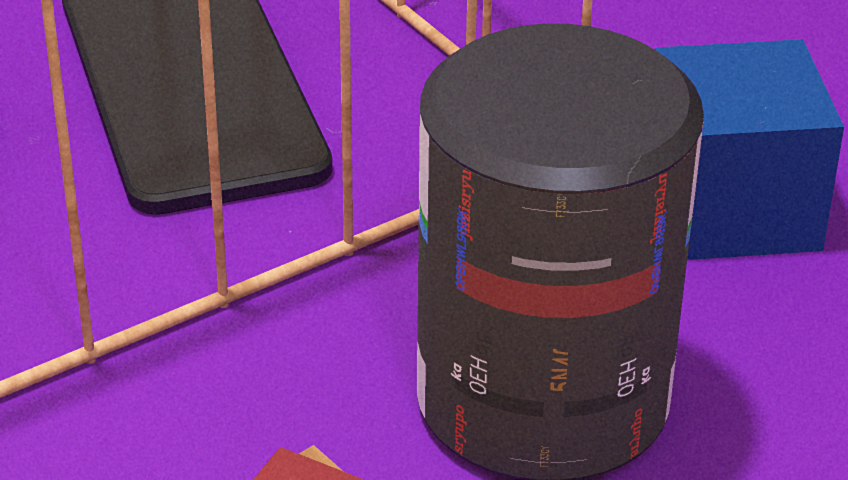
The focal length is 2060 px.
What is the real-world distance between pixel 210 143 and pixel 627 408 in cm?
14.3

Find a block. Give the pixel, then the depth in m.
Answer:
(761, 148), 0.632 m

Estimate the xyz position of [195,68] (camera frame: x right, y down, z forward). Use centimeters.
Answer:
(-8.0, -6.0, 72.4)

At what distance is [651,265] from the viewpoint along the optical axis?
1.759ft

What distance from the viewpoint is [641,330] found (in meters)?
0.549

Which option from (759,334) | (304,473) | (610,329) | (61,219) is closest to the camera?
(304,473)

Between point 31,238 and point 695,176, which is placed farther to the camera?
point 31,238

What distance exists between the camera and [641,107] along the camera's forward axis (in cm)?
53.2

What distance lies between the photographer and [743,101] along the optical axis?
64.1 cm

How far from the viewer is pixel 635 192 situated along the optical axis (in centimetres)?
51.6

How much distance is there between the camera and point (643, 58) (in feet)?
1.802

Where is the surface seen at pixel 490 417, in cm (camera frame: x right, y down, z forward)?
(1.8, 4.9, 56.4)

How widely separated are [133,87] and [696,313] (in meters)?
0.214

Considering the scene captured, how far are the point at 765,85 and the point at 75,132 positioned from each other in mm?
235

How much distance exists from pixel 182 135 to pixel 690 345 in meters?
0.188

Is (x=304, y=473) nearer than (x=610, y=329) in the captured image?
Yes

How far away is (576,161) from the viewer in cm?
51.3

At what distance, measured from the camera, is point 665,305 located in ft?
1.812
